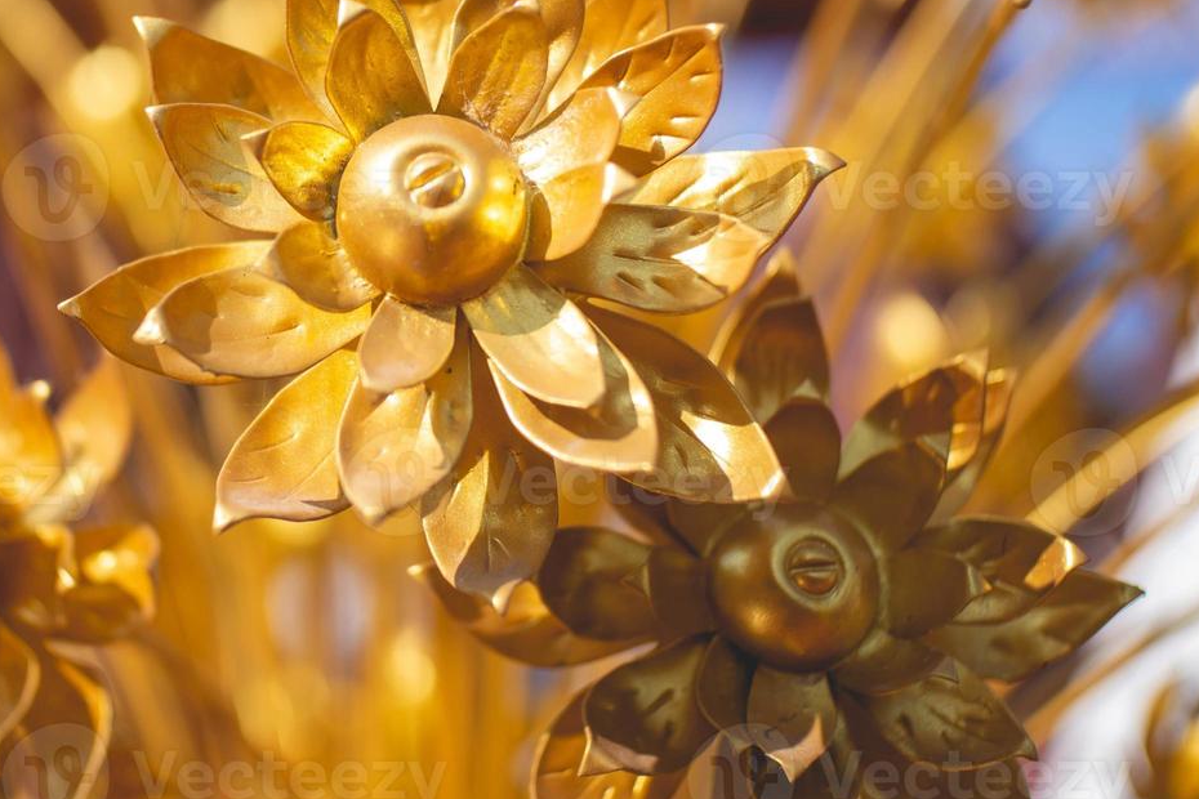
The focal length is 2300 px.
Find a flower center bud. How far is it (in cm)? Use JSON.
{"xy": [433, 210], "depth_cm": 44.0}
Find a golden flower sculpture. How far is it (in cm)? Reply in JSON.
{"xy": [457, 240], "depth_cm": 44.0}
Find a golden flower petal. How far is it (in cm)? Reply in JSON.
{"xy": [660, 259], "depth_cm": 45.2}
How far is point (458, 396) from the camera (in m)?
0.448
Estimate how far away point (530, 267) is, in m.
0.457
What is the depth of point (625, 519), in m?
0.495
